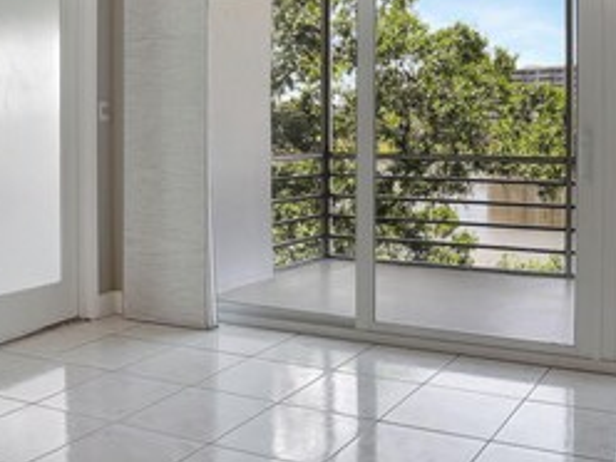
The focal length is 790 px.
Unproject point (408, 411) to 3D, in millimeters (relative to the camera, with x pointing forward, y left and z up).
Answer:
(3317, -425, -721)

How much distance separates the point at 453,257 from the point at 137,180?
193 cm

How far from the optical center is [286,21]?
5133mm

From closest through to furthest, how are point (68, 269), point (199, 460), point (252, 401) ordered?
point (199, 460), point (252, 401), point (68, 269)

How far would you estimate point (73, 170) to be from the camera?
4796mm

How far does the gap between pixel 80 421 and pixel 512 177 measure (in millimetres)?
2498

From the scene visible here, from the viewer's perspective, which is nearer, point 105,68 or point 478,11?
point 478,11

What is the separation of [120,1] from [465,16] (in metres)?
2.09

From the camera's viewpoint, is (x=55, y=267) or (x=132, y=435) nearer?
(x=132, y=435)

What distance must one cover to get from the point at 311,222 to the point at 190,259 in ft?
3.94

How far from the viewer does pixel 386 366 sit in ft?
12.7

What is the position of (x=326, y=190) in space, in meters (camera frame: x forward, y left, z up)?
(5.53, -0.14, 0.30)

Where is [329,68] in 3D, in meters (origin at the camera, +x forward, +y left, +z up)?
(5.16, -0.15, 1.08)

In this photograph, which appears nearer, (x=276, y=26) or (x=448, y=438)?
(x=448, y=438)

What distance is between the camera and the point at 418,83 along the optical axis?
436 centimetres

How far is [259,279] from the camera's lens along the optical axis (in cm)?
547

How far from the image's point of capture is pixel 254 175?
17.6 ft

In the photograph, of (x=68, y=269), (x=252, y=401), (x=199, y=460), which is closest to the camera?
(x=199, y=460)

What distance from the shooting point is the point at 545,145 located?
4101 millimetres

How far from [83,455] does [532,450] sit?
160 cm

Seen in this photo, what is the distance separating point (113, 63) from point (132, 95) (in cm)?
29

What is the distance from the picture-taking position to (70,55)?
4695mm

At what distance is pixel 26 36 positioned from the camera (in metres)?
4.45
